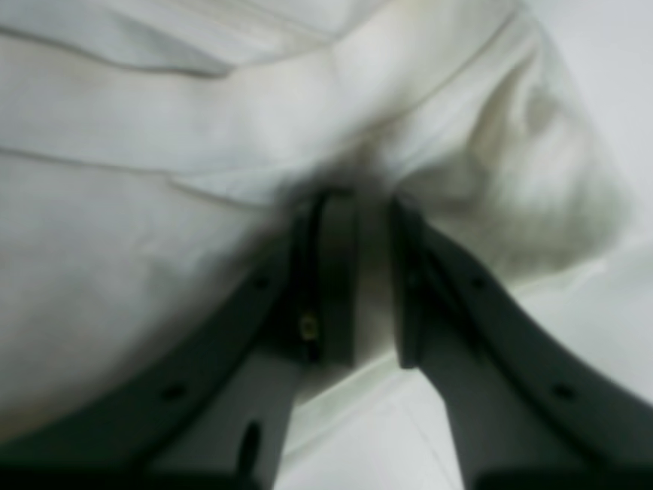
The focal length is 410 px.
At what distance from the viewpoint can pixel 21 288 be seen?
0.411ft

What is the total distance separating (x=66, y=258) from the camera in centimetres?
12.6

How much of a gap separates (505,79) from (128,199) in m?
0.117

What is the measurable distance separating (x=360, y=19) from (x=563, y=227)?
0.091m

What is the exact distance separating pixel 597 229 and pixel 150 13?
0.151m

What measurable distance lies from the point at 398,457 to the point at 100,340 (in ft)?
0.339

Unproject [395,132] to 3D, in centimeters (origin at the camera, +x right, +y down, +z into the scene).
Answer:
(2.1, -3.4, 12.2)

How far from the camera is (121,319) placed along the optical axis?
0.127 metres

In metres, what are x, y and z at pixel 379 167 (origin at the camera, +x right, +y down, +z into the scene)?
(0.016, -0.023, 0.121)

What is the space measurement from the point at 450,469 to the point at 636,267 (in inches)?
3.86

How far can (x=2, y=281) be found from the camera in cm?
12.4

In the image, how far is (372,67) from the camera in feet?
0.389

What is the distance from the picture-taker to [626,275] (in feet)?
0.445

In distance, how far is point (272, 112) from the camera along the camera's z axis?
0.120 meters

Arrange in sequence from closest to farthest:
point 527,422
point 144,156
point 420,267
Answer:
point 527,422 < point 420,267 < point 144,156

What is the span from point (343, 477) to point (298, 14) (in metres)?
0.150

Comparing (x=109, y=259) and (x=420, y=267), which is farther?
(x=109, y=259)

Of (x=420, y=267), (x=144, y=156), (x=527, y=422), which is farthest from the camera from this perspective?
(x=144, y=156)

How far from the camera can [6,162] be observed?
0.120 m

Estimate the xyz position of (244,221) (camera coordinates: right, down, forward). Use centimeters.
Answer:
(-2.3, -0.7, 12.4)

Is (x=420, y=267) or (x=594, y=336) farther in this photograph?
(x=594, y=336)

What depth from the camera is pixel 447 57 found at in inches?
4.68
